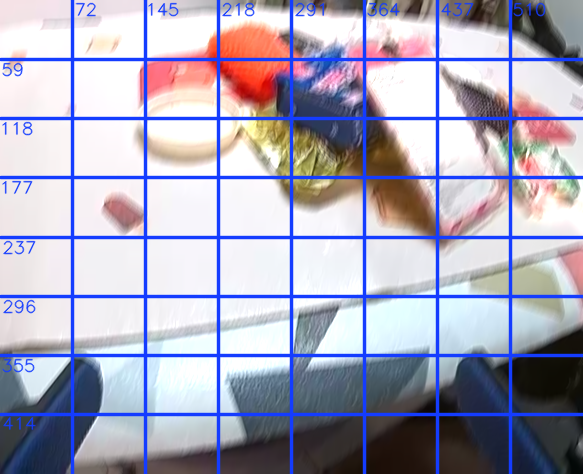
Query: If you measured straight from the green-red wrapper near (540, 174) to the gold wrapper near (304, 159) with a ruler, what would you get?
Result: It comes to 8.7 inches.
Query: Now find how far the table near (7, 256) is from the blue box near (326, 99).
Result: roughly 9.9 inches
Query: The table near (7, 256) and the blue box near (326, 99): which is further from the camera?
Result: The blue box.
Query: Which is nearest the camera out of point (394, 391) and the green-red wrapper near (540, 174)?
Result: That's point (394, 391).
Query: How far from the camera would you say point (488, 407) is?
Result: 3.6 inches from the camera.
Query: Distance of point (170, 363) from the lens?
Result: 8.8 inches.
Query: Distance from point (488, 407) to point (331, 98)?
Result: Approximately 10.2 inches.
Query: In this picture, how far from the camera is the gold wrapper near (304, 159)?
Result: The gold wrapper near (304, 159) sits about 12.9 inches away.
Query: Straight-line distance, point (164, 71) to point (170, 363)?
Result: Somewhere around 13.1 inches.
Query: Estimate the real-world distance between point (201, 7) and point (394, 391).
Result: It's about 49.4 inches.
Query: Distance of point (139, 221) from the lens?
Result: Close to 11.2 inches.
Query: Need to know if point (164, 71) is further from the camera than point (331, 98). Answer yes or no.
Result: Yes
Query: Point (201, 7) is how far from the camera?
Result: Its depth is about 46.2 inches.
